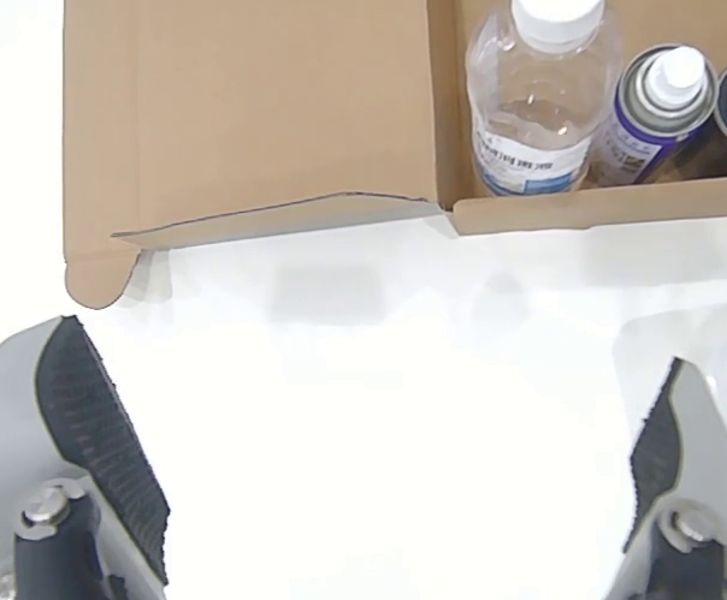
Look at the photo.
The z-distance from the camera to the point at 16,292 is 0.450 metres.
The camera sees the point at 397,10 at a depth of 0.327 metres.
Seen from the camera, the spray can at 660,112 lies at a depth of 0.253 metres.
